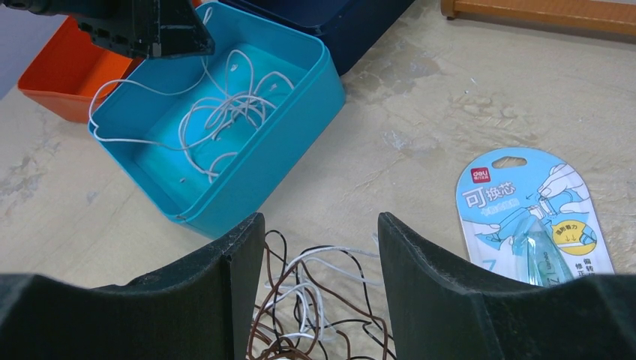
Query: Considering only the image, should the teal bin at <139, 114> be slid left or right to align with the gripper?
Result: right
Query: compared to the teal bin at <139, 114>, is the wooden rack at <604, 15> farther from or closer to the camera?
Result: closer
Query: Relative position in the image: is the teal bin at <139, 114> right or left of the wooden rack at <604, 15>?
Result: left
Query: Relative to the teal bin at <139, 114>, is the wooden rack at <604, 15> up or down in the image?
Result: up
